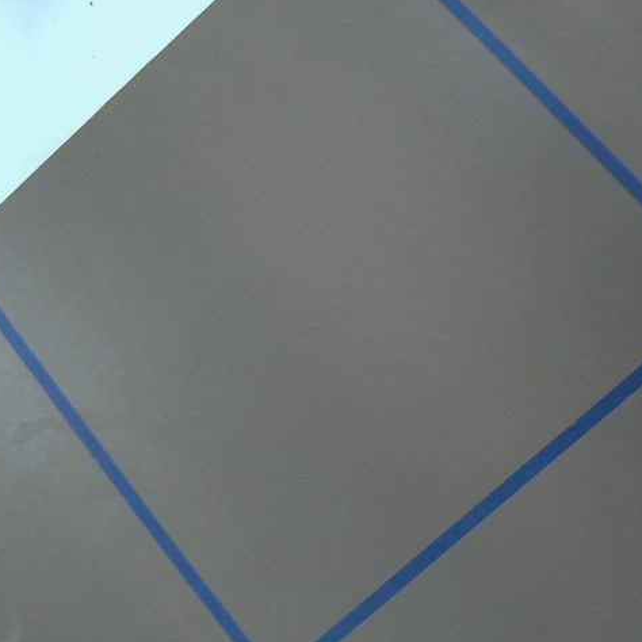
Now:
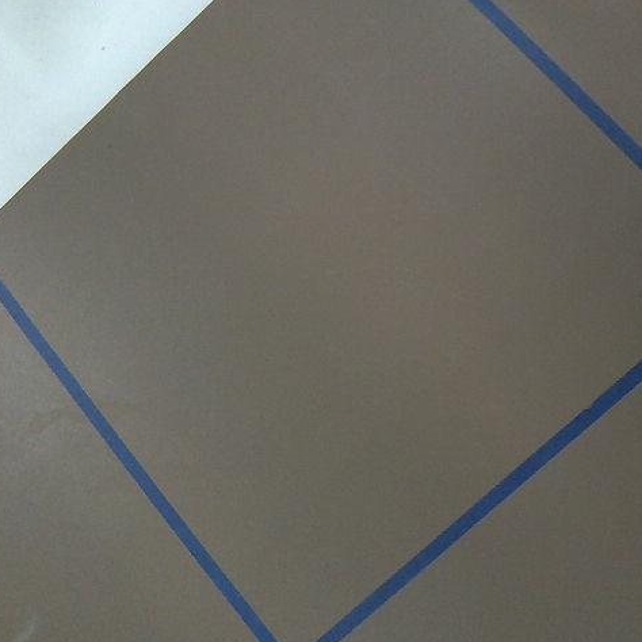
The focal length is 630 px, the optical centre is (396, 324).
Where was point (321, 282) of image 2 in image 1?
[308, 296]
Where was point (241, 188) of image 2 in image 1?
[229, 201]
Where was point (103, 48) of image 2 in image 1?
[92, 57]
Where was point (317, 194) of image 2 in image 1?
[305, 208]
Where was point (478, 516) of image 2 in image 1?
[462, 532]
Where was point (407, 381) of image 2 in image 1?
[392, 396]
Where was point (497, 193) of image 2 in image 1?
[484, 209]
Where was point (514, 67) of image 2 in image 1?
[502, 84]
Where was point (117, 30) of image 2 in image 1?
[106, 39]
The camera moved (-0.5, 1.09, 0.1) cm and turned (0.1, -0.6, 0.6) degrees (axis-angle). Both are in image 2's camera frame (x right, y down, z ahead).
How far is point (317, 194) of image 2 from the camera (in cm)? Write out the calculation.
Same point in image 1: (305, 208)
Lens distortion: small
Without the rotation = (305, 208) rotated by (-0.1, 0.6, -0.6) degrees = (311, 210)
Shift in y = 210 - 194 = 16 px
Pixels from centre = 210 - 324 = -114 px
Depth = (focal length × move down - pixels from centre × move ahead) / shift = (630 × 1.09 - (-114) × 0.1) / 16 = (686.7 - (-11.4)) / 16 = 698.1 / 16 = 43.6 cm
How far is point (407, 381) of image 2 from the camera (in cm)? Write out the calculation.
Same point in image 1: (392, 396)
Lens distortion: small
Without the rotation = (392, 396) rotated by (-0.1, 0.6, -0.6) degrees = (399, 397)
Shift in y = 397 - 381 = 16 px
Pixels from centre = 397 - 324 = 73 px
Depth = (focal length × move down - pixels from centre × move ahead) / shift = (630 × 1.09 - 73 × 0.1) / 16 = (686.7 - 7.3) / 16 = 679.4 / 16 = 42.5 cm
